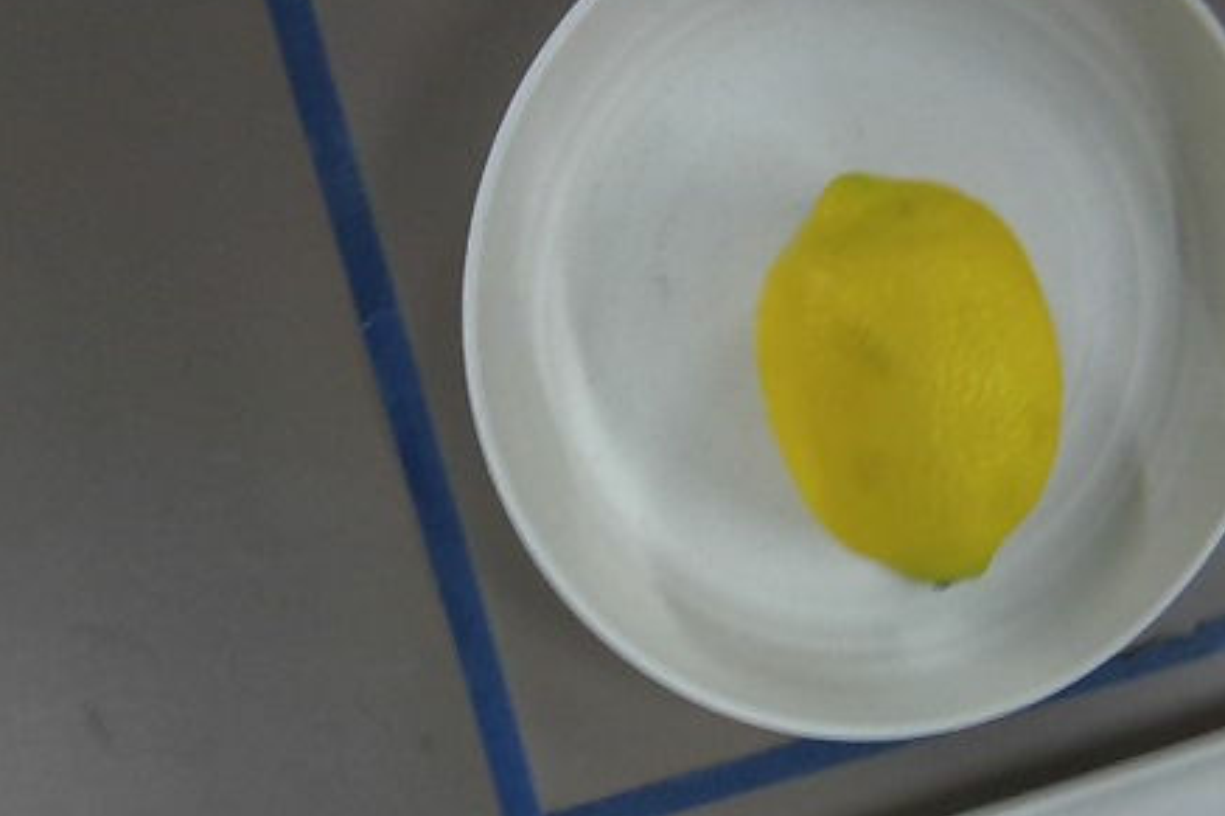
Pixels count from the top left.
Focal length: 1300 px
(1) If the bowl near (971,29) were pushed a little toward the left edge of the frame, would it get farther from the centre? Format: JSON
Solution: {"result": "no"}
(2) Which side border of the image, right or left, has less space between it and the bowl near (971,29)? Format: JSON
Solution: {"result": "right"}
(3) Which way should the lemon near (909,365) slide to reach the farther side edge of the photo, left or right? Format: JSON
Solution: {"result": "left"}
